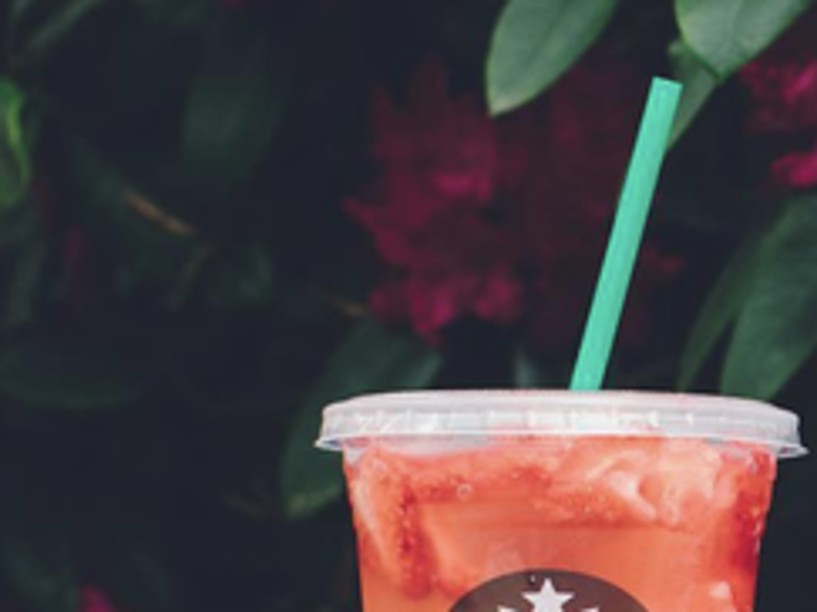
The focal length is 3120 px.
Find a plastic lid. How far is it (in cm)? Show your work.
Location: (556, 418)
Opposite edges: (324, 415), (795, 418)
Apparent size = sqrt((795 - 324)**2 + (418 - 415)**2) = 471 px
Actual size ~ 9.7 cm
Depth = focal length * actual size / apparent size = 3120 * 9.7 / 471 = 64.3 cm
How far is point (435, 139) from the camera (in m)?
0.885
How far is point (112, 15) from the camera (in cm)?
96.6
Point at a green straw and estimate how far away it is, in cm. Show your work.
Location: (627, 237)
Opposite edges: (583, 388), (667, 79)
Apparent size = sqrt((667 - 583)**2 + (388 - 79)**2) = 320 px
Actual size ~ 6.7 cm
Depth = focal length * actual size / apparent size = 3120 * 6.7 / 320 = 65.3 cm
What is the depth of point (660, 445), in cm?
64.1
